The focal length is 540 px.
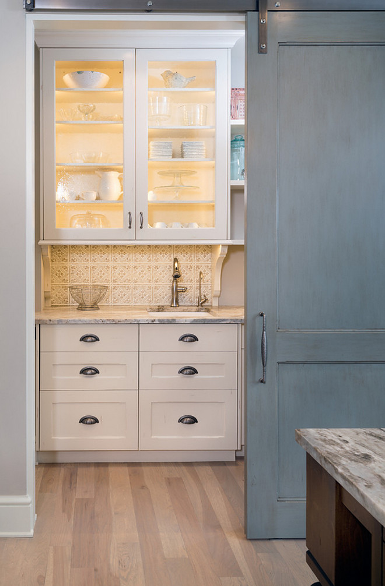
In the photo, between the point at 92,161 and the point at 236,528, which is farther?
the point at 92,161

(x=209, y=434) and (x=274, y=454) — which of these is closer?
(x=274, y=454)

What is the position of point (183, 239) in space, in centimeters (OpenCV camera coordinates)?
(-6, -34, 344)

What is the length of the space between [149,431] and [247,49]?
2134mm

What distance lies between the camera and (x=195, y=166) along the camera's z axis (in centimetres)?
346

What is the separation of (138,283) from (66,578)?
2081mm

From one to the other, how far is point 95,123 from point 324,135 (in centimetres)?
163

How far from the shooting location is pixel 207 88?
3404 millimetres

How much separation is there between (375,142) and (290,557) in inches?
69.5

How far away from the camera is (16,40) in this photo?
2.35m

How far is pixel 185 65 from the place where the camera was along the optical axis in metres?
3.39

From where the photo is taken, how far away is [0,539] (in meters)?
2.38

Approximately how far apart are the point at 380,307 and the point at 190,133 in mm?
1742

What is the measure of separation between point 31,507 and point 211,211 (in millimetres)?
1984

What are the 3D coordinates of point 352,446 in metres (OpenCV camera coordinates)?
(0.34, 0.32, 1.15)

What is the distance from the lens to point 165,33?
127 inches

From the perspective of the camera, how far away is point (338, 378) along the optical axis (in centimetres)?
238

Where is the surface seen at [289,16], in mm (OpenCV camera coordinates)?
(409, -1167, 2297)

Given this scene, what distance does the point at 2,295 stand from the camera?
2.41 metres

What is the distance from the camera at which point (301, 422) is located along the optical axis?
2369mm

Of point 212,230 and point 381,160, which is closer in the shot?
point 381,160
